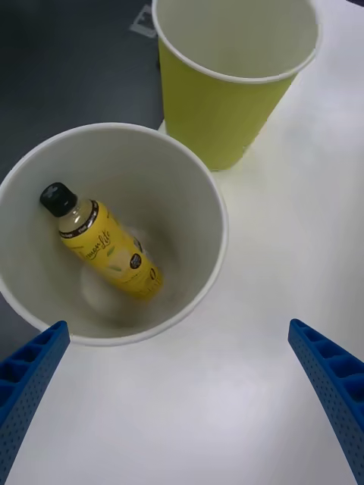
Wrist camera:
Is the bottle @ x=104, y=249 more than 10 cm from where the picture was taken?

Yes

What is the Euclidean distance between the point at x=114, y=369 and the bottle @ x=104, y=249?

20.6 cm

Camera-to-point at x=59, y=274 range?

35.7 cm

